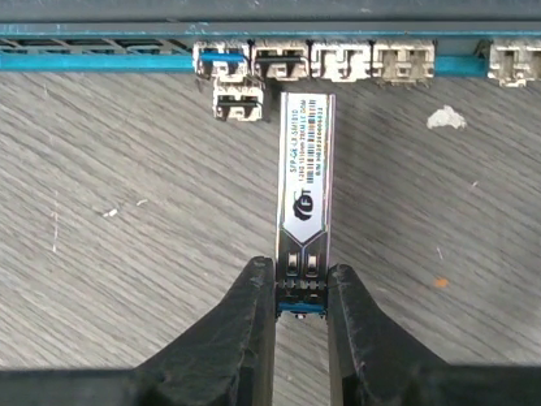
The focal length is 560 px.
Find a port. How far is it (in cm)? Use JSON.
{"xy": [338, 59], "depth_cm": 13.0}
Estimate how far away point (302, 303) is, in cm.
13.9
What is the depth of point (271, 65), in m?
0.134
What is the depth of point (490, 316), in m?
0.159
